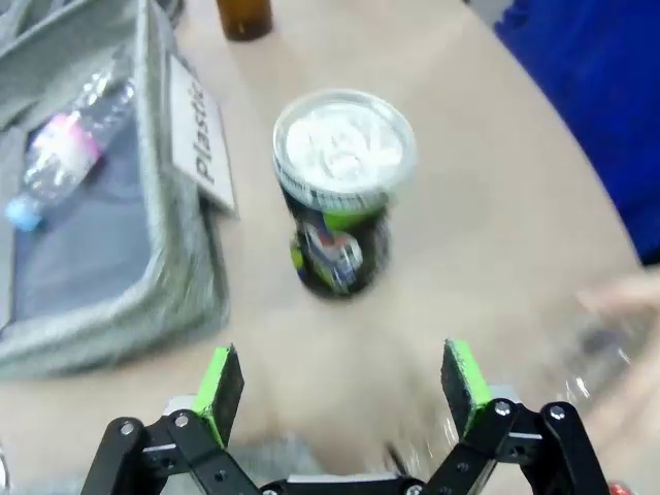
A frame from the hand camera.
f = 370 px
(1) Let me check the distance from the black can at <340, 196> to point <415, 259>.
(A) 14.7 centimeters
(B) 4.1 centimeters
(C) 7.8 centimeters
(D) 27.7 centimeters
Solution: (A) 14.7 centimeters
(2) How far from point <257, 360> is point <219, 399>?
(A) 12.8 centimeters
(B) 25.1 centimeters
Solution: (A) 12.8 centimeters
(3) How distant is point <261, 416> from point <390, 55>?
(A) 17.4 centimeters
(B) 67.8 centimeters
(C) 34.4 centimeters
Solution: (C) 34.4 centimeters
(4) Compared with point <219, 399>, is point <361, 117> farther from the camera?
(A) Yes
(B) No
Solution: (A) Yes
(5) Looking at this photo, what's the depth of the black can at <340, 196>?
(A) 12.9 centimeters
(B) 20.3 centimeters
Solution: (A) 12.9 centimeters
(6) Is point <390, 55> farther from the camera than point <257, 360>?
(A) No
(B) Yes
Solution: (B) Yes
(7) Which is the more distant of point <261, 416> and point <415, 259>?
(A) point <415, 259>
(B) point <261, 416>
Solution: (A) point <415, 259>
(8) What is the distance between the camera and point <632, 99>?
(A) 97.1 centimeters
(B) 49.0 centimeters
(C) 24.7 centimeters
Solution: (C) 24.7 centimeters
